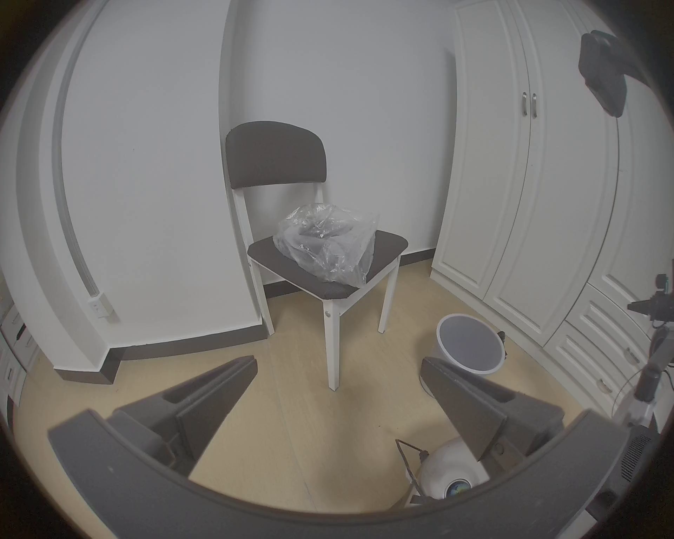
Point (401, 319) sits 84.5 cm from the camera.
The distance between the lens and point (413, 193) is 103.2 cm.
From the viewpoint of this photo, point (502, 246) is 65.8 cm away.
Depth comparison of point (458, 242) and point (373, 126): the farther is point (458, 242).
